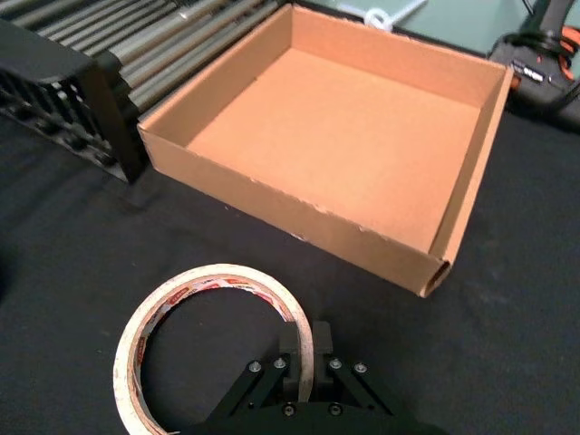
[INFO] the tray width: 201 mm
